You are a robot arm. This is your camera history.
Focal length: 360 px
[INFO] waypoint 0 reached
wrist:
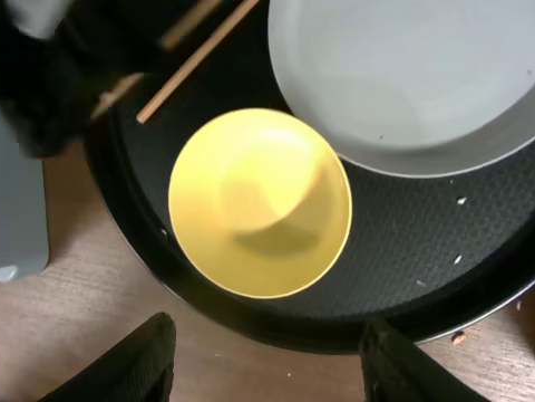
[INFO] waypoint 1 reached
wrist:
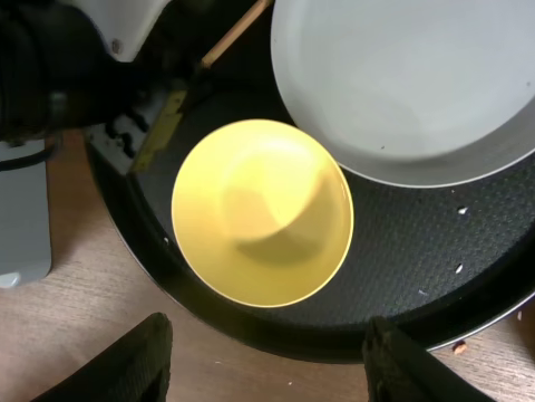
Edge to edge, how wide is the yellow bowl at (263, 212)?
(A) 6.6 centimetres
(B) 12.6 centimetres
(B) 12.6 centimetres
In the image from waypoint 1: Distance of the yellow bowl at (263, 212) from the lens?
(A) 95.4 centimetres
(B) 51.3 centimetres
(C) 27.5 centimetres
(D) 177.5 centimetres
(C) 27.5 centimetres
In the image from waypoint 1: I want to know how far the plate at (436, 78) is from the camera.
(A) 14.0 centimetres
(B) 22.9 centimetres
(B) 22.9 centimetres
